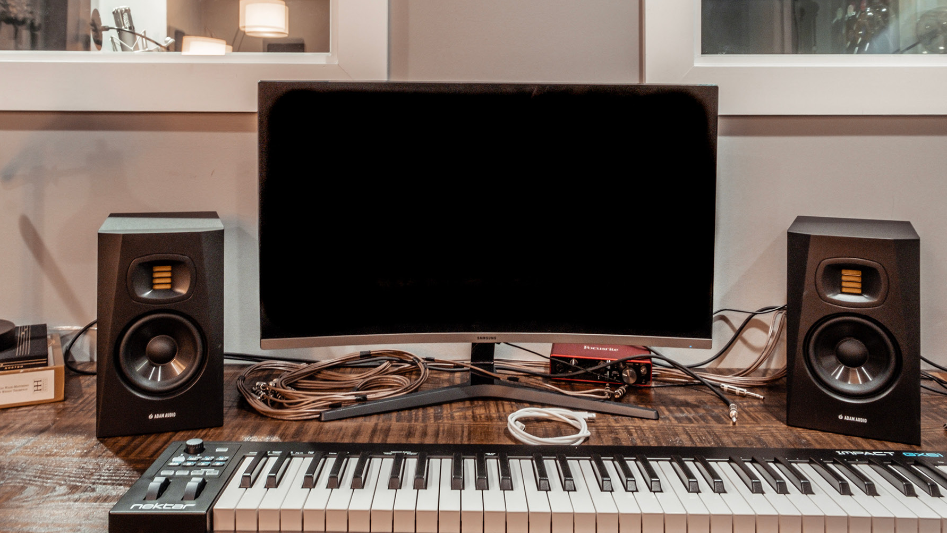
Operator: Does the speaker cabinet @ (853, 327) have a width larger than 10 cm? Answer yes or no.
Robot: Yes.
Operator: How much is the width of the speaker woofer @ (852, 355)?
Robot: The speaker woofer @ (852, 355) measures 13.1 cm across.
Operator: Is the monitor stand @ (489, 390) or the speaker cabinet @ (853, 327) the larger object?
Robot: When the speaker cabinet @ (853, 327) is compared to the monitor stand @ (489, 390), the one with the greater longest dimension is the monitor stand.
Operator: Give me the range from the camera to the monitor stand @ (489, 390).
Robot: Measured from the camera, the monitor stand @ (489, 390) is 104.4 cm away.
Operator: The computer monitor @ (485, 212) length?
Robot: Along its longest axis, the computer monitor @ (485, 212) measures 64.5 cm.
